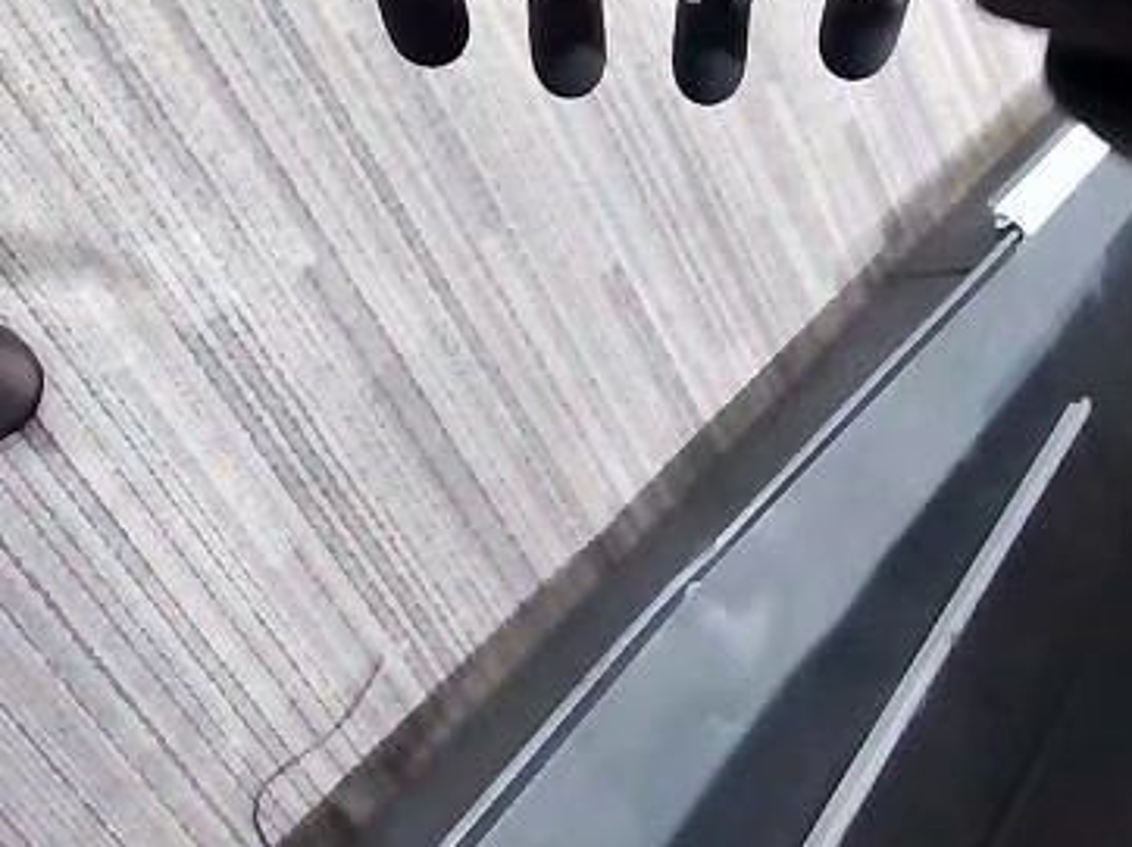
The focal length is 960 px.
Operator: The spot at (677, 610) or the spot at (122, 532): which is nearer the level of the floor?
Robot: It's the spot at (122, 532).
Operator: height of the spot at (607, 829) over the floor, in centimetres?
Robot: Its height is 14.0 cm.
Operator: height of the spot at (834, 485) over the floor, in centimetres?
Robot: It's 14.5 cm up.
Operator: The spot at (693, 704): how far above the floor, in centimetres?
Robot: Its height is 13.9 cm.
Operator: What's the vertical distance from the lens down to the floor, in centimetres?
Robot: It's 56.4 cm up.
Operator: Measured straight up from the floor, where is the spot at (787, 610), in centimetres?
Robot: Its height is 14.2 cm.
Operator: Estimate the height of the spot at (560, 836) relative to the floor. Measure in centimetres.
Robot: It's 14.1 cm up.
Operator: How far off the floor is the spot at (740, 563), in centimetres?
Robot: It's 14.0 cm up.
